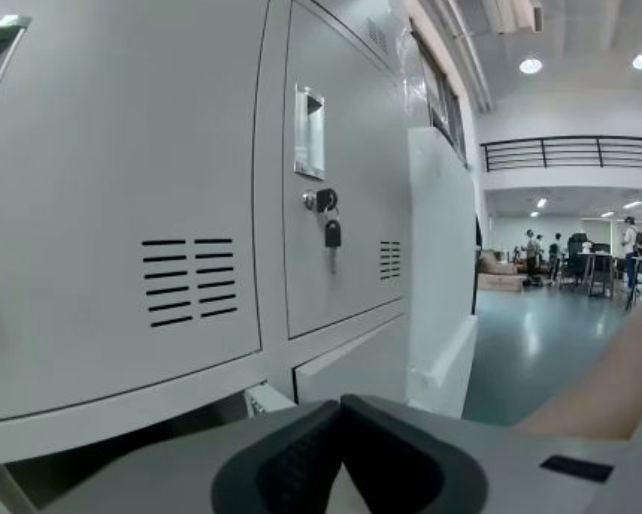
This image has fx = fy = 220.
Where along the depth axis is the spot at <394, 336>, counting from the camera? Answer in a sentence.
The spot at <394, 336> sits 37.1 cm from the camera.
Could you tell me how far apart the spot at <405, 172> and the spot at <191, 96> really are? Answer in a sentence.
As the crow flies, the spot at <405, 172> to the spot at <191, 96> is 35.7 cm.
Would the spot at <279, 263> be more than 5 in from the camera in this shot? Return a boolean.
True
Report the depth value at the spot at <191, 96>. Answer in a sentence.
The z-distance from the camera to the spot at <191, 96> is 14.7 cm.
